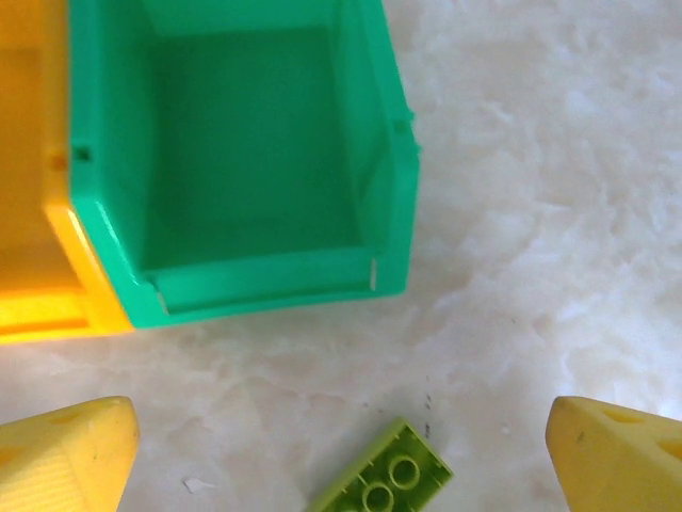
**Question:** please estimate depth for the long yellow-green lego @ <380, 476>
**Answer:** Estimated at 18.6 cm.

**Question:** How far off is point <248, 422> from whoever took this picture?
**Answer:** I'd estimate 20.4 cm.

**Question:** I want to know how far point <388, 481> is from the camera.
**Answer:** 18.5 cm from the camera.

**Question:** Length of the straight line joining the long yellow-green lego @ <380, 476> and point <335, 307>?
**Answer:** They're about 8.1 cm apart.

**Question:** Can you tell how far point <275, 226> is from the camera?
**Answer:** I'd estimate 22.1 cm.

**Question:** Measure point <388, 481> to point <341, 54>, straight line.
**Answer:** Around 21.0 cm, point to point.

